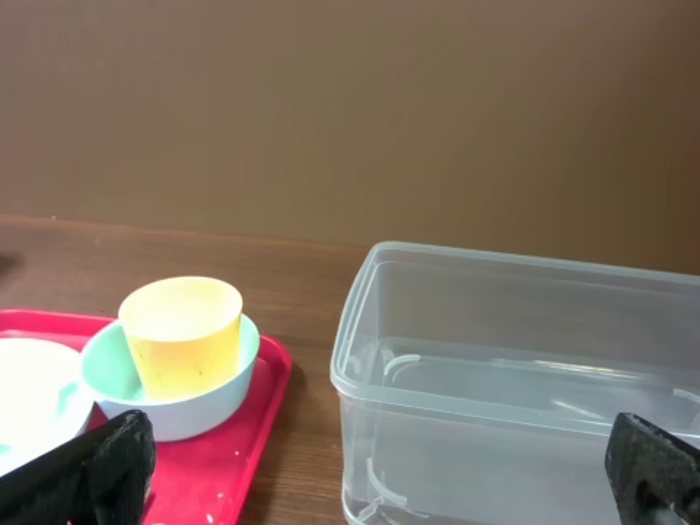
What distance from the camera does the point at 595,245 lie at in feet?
1.932

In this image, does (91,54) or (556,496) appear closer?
(556,496)

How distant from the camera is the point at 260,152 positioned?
0.594 metres

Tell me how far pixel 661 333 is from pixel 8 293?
60.8 centimetres

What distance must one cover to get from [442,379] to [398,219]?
0.877 ft

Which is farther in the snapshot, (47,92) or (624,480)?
(47,92)

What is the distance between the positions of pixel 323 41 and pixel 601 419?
1.525 ft

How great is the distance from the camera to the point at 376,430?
24.3 cm

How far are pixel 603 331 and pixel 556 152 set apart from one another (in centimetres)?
25.4

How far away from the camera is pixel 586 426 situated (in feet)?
0.711

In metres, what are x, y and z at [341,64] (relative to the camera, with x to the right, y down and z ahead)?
(-0.008, -0.224, 0.536)

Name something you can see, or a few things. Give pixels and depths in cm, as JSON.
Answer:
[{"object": "tub", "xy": [559, 387], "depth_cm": 38.5}, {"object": "cup", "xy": [181, 336], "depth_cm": 32.0}]

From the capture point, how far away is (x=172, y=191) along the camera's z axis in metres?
0.633

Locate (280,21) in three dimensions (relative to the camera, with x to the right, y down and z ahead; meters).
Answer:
(-0.076, -0.267, 0.525)

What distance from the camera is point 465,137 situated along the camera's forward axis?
55.3cm

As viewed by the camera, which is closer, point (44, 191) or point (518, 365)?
point (518, 365)

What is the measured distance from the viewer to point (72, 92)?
0.592m

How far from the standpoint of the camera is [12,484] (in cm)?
6.6
